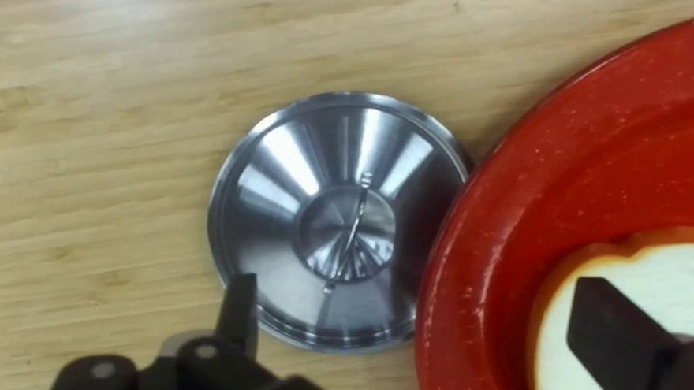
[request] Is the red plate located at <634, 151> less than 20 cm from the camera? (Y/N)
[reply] N
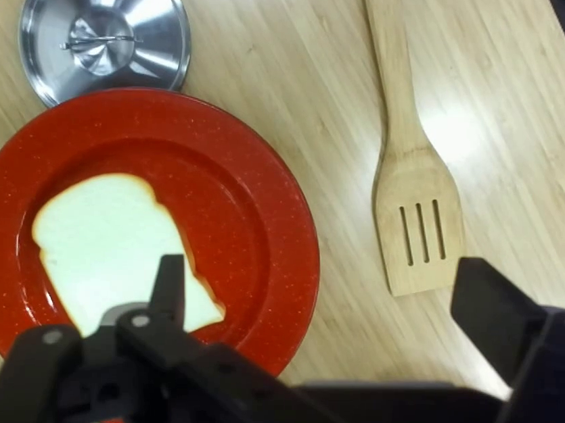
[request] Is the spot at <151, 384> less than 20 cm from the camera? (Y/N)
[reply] Y
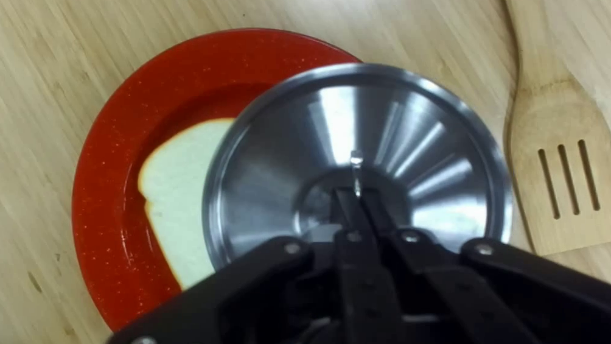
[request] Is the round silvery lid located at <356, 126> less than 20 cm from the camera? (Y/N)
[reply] Y
